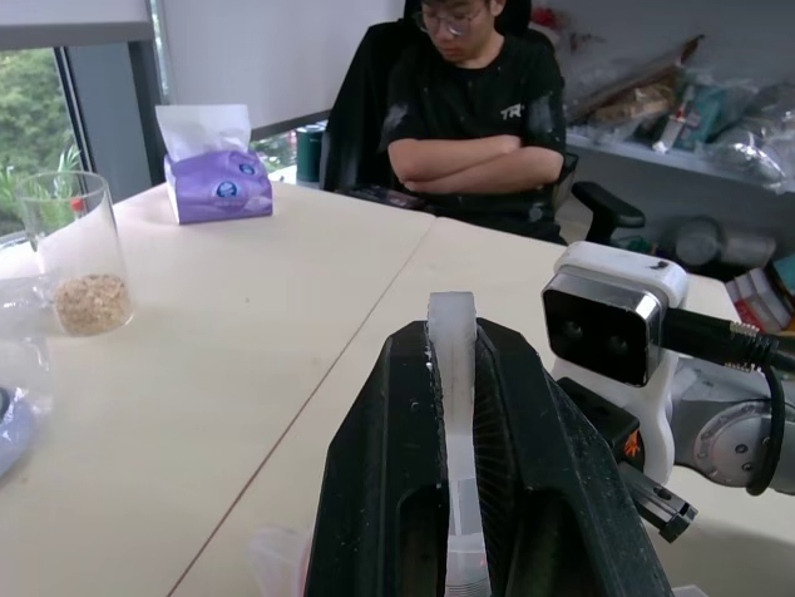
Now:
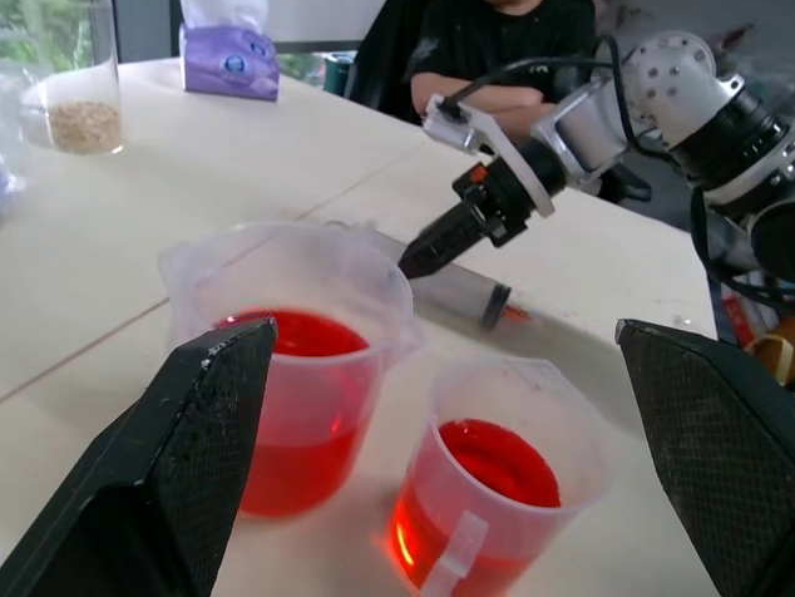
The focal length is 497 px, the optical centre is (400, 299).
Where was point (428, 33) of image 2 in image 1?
[396, 99]
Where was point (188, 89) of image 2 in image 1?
[182, 223]
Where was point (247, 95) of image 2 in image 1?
[242, 216]
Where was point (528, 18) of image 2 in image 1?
[491, 68]
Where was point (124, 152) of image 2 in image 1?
[137, 319]
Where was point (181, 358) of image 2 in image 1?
on the gripper
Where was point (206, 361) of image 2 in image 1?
on the gripper
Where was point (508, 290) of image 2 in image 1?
hidden
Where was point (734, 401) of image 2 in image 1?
on the gripper
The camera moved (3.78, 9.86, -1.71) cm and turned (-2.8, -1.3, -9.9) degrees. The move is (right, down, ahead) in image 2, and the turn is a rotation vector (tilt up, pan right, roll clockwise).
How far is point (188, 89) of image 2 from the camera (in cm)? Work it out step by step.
Match in image 1: (182, 223)
Lens distortion: small
With the camera's turn undone = (182, 223) rotated by (2.8, 1.3, 9.9) degrees = (211, 163)
Parallax in y = 163 − 89 = 74 px
Pixels from centre = 163 − 299 = -136 px
Depth = (focal length × move down − pixels from centre × move ahead) ÷ parallax = (497 × 9.86 − (-136) × (-1.71)) ÷ 74 = (4900.42 − 232.56) ÷ 74 = 4667.86 ÷ 74 = 63.1 cm
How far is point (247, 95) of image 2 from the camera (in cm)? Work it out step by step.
Match in image 1: (242, 216)
Lens distortion: small
With the camera's turn undone = (242, 216) rotated by (2.8, 1.3, 9.9) degrees = (271, 166)
Parallax in y = 166 − 95 = 71 px
Pixels from centre = 166 − 299 = -133 px
Depth = (focal length × move down − pixels from centre × move ahead) ÷ parallax = (497 × 9.86 − (-133) × (-1.71)) ÷ 71 = (4900.42 − 227.43) ÷ 71 = 4672.99 ÷ 71 = 65.8 cm
